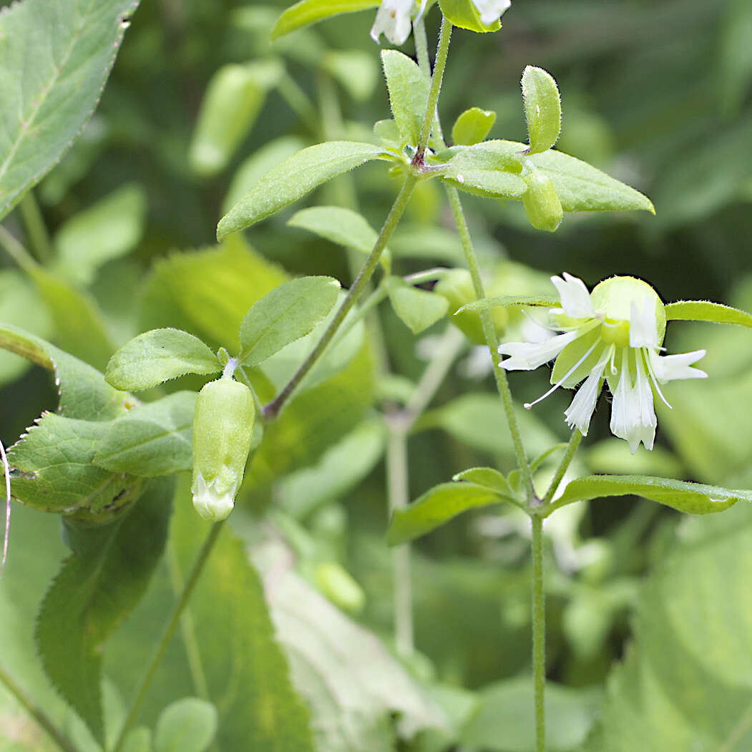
the green stem at pixel (348, 299) camera range (cm): 17.9
real distance the slender stalk at pixel (490, 338) to the green leaf at pixel (100, 597) (cm): 5.5
spatial distance the green stem at pixel (348, 299) to pixel (157, 453) (cm): 2.7
